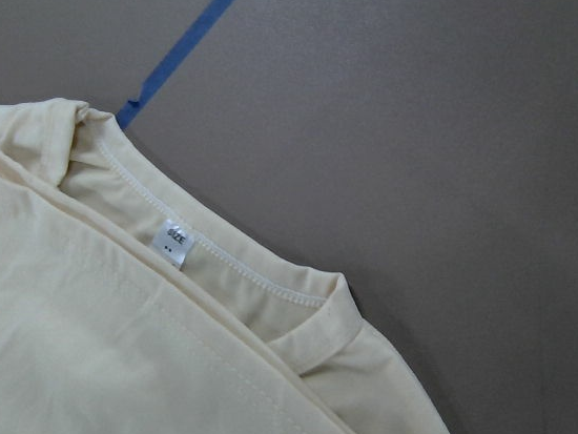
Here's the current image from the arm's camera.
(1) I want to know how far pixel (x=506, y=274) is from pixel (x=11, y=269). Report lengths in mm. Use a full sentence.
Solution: distance from pixel (x=506, y=274) to pixel (x=11, y=269) is roughly 237 millimeters
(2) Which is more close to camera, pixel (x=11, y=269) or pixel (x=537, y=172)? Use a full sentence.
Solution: Out of pixel (x=11, y=269) and pixel (x=537, y=172), closest to the camera is pixel (x=537, y=172).
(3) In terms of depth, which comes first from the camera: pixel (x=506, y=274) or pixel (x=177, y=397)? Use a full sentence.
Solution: In the comparison between pixel (x=506, y=274) and pixel (x=177, y=397), the closer to the camera is pixel (x=506, y=274).
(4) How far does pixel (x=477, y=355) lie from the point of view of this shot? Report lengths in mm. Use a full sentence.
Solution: Along the camera's viewing axis, pixel (x=477, y=355) is 185 millimeters out.
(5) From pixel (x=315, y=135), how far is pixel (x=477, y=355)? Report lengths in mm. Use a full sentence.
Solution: Pixel (x=315, y=135) and pixel (x=477, y=355) sit about 115 millimeters from each other.
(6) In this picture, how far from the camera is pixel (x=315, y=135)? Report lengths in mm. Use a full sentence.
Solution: Measured from the camera, pixel (x=315, y=135) is 221 millimeters away.
